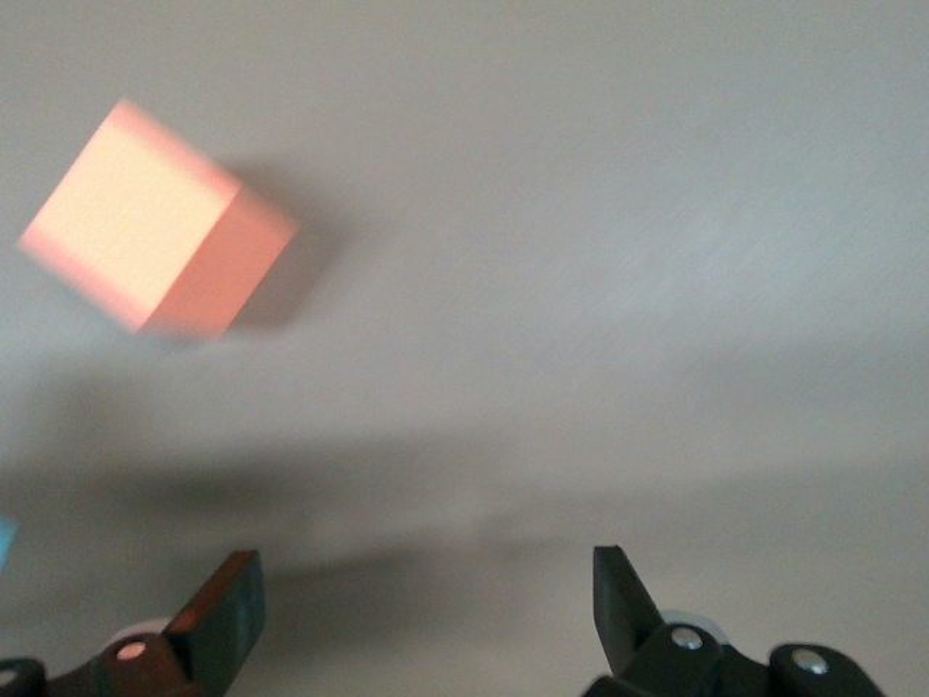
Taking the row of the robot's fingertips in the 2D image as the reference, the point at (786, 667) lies below it.
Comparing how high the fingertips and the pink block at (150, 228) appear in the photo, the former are lower.
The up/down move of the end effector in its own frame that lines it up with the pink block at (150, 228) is 99mm up.
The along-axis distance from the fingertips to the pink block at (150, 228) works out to 49mm.
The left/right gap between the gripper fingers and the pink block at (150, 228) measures 103mm to the left.
